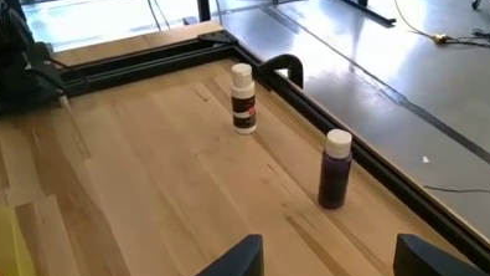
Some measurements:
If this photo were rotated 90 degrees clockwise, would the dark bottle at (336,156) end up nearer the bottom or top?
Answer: bottom
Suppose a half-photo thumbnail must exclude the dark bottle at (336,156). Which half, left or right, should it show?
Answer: left
